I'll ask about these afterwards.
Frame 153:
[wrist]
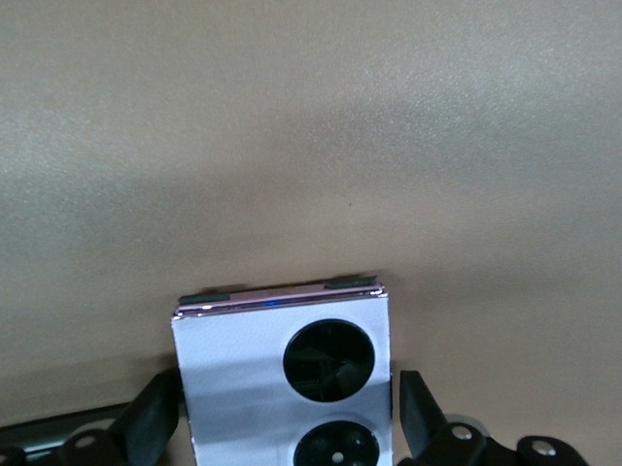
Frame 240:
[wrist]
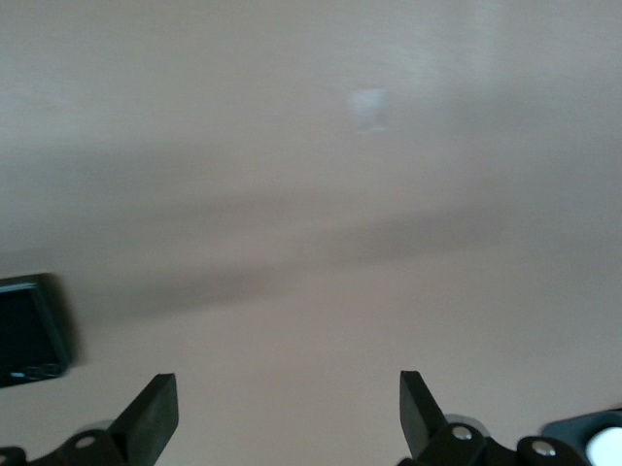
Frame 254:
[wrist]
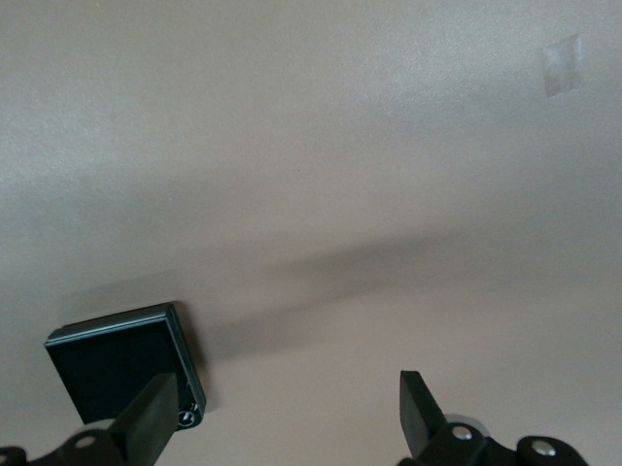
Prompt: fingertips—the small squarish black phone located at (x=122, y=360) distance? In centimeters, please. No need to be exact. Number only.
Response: 12

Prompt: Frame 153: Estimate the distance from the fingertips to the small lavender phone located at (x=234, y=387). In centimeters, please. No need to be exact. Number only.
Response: 4

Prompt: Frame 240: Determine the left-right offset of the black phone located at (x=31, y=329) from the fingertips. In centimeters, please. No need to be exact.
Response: 20 left

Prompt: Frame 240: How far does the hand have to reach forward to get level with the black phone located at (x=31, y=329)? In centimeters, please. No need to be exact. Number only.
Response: 11

